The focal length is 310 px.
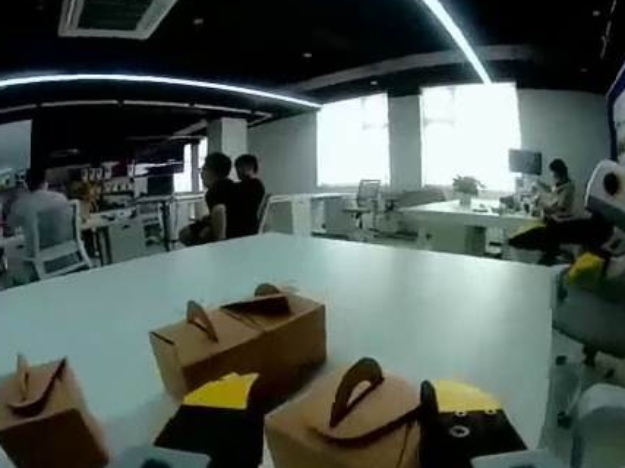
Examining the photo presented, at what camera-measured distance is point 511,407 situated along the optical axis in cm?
24.1

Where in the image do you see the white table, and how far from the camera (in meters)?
(429, 303), 0.543 meters

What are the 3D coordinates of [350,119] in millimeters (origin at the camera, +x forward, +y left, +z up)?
(5130, -645, 2011)

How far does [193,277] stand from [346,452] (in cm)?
70.1

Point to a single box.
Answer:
(46, 423)

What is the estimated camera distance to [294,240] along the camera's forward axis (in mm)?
1216

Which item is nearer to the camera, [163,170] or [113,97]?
[163,170]

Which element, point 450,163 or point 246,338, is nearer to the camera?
point 246,338

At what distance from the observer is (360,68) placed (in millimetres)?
4110

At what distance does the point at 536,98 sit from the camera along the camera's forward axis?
3.231 metres

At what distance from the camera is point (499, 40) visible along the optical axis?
260.1cm

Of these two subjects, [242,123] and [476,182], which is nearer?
[476,182]

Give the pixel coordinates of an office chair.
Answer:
(597, 325)

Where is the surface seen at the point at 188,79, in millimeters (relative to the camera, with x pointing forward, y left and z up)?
(3475, 1663, 2020)

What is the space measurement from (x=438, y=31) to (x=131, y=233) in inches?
160.29

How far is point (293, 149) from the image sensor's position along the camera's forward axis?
5829mm

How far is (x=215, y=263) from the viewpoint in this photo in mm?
898

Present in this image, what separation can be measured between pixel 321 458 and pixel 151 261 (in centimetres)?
97.4

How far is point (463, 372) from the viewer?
0.323 metres

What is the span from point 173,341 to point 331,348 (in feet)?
0.738
